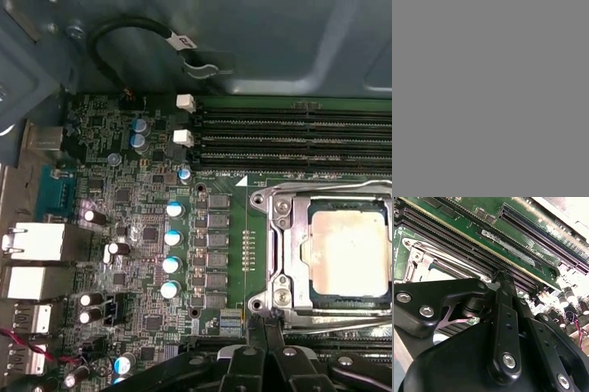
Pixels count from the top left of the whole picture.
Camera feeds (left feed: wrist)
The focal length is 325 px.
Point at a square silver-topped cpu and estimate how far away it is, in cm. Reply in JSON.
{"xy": [349, 255], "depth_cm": 16.7}
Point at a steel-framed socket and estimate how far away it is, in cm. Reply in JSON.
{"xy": [279, 246], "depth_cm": 17.1}
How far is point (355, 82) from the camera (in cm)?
18.1
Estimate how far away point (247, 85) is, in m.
0.191
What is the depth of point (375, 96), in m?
0.192
